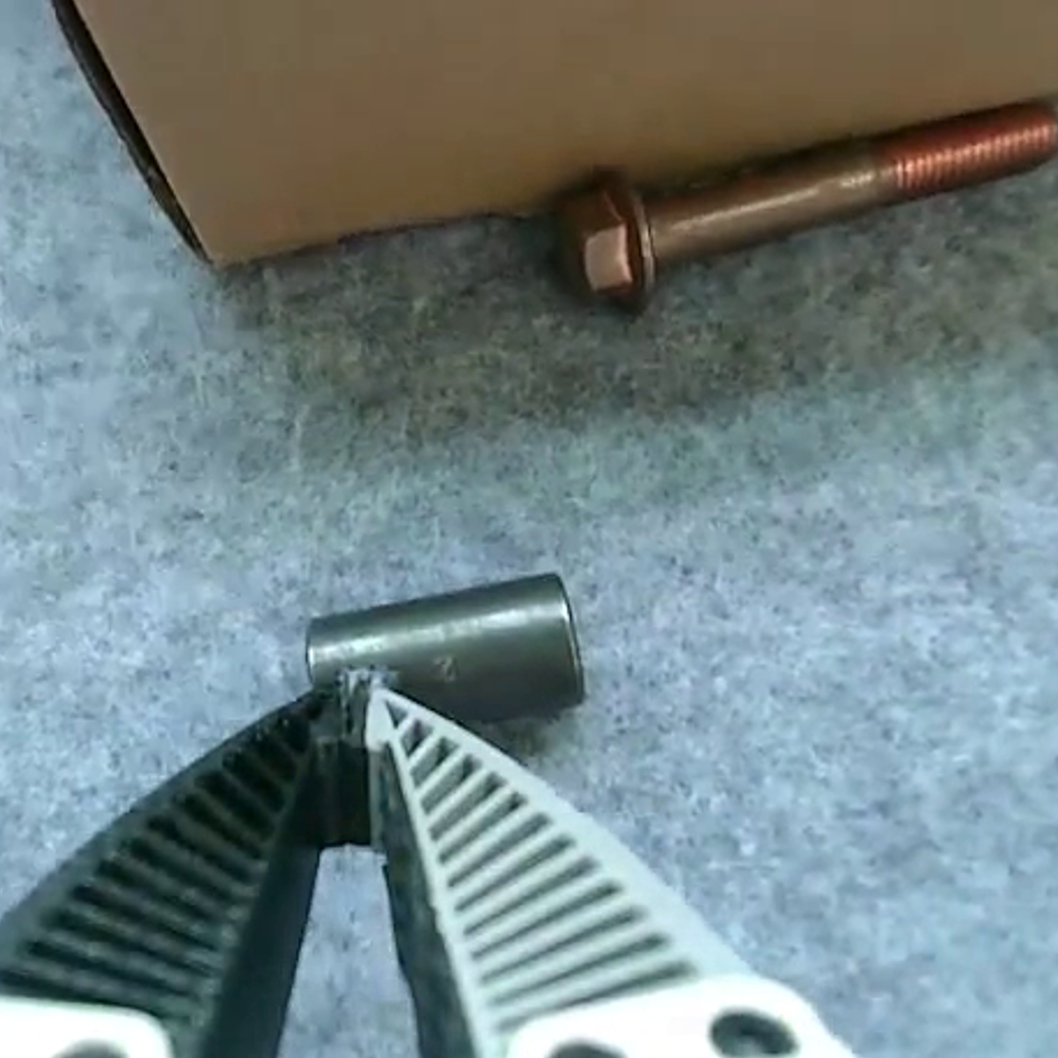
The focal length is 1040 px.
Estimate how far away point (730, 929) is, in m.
0.132
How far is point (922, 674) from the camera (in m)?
0.138
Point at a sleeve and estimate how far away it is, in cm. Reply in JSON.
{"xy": [447, 649], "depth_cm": 13.1}
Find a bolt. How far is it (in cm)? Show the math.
Location: (813, 181)
Edges: (564, 252), (1007, 175)
Size in pixels = √((1007 − 564)² + (252 − 175)²) = 450 px
True size ≈ 6.7 cm
Distance from the camera = focal length × true size ÷ size in pixels = 1040 × 6.7 ÷ 450 = 15.5 cm
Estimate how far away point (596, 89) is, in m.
0.135
